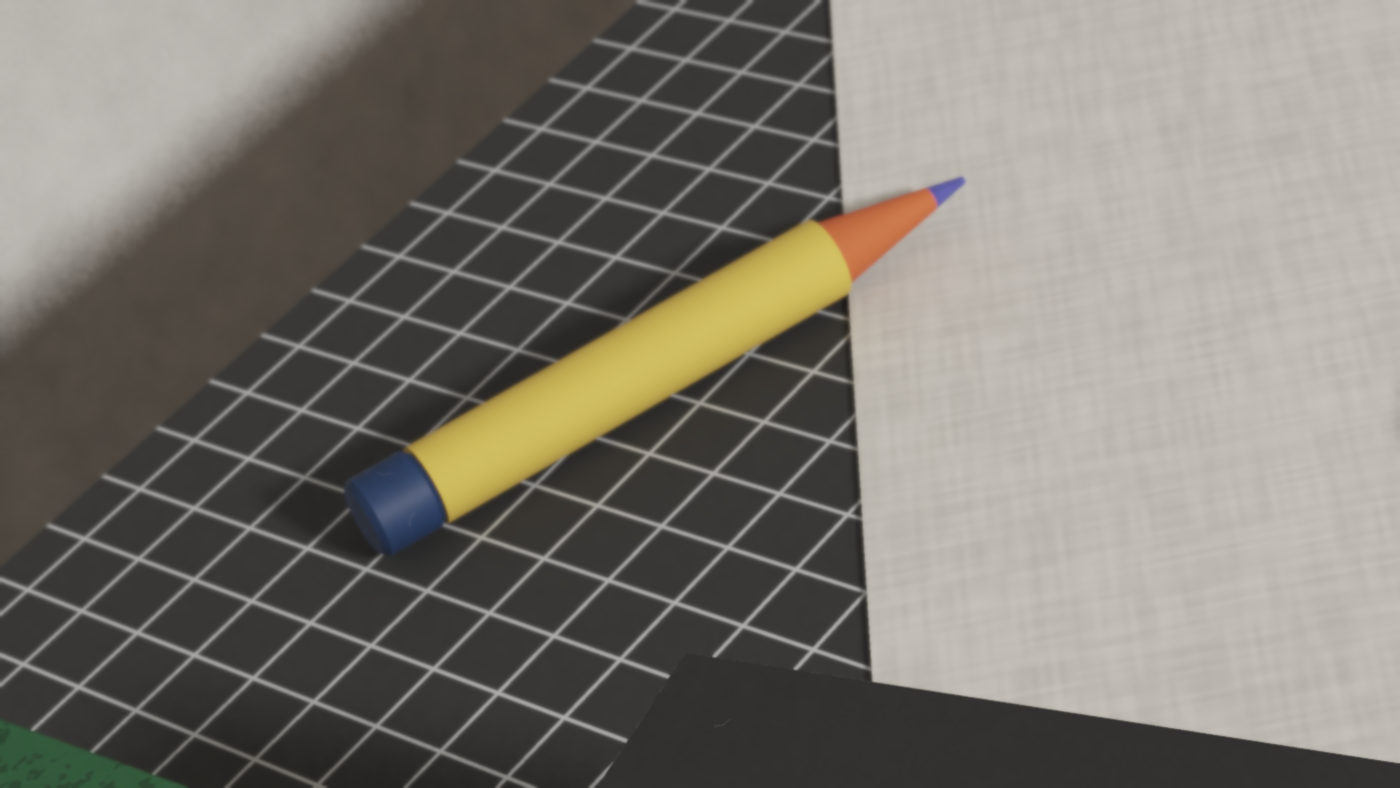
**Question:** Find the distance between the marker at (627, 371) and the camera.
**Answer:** Around 54.0 cm.

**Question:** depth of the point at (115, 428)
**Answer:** It's about 80.5 cm away.

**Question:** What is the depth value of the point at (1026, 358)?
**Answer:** I'd estimate 53.5 cm.

